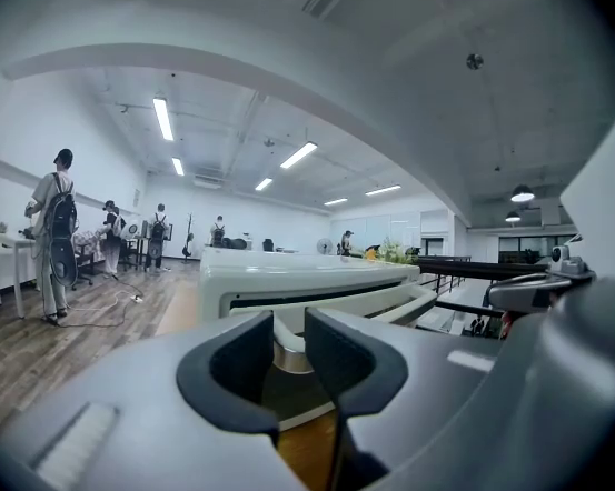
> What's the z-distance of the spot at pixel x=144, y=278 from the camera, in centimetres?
About 242.8 centimetres
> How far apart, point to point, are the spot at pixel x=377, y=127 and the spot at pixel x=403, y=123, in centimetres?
About 63.6 centimetres
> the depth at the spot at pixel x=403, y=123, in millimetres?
About 1623 millimetres
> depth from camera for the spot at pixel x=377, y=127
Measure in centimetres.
About 137.7 centimetres
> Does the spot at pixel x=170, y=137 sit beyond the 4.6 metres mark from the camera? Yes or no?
No
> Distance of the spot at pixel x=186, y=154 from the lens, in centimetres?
About 357.6 centimetres
